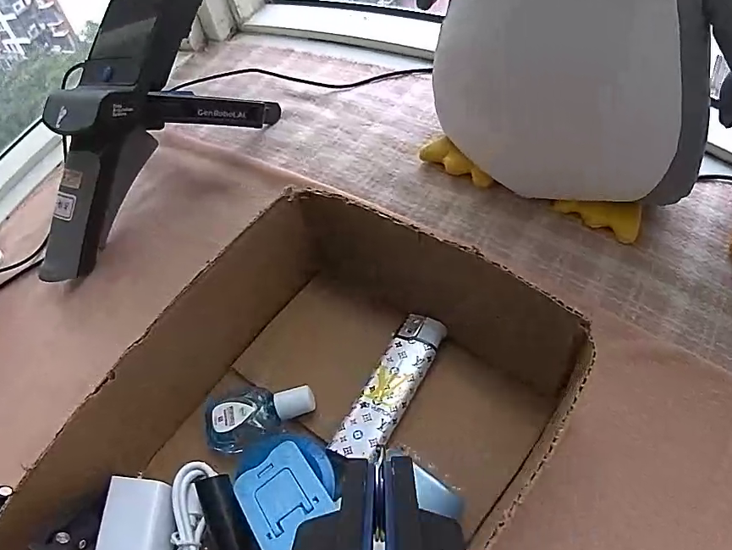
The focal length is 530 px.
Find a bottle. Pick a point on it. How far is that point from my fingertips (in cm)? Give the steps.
Where the fingertips would meet: at (384, 484), depth ≈ 12.9 cm
Bottle: at (241, 416), depth ≈ 23.6 cm
Forward = object depth - fingertip depth = 23.6 - 12.9 = 10.7 cm
Right of the fingertips ≈ -6.5 cm
Down from the fingertips ≈ -0.1 cm
Total distance = √(forward² + right² + down²) = √(10.7² + (-6.5)² + (-0.1)²) = 12.5 cm
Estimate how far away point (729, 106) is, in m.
0.22
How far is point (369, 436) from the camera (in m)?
0.23
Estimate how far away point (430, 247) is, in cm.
22.4
